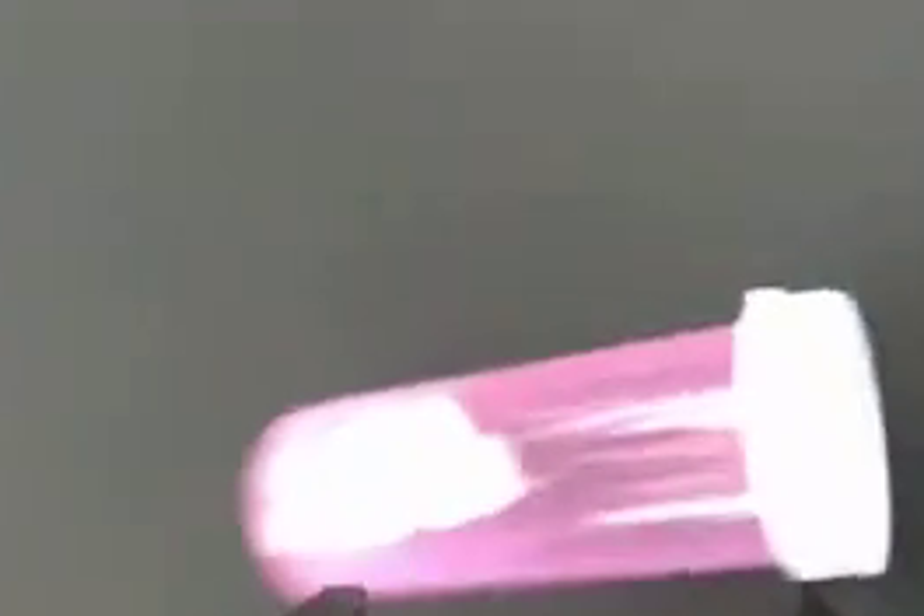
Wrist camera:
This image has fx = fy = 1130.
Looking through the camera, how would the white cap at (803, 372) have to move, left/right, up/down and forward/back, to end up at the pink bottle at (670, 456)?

Left by 0.01 meters, down by 0.01 meters and forward by 0.00 meters

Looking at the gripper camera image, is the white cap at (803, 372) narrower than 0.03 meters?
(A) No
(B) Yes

B

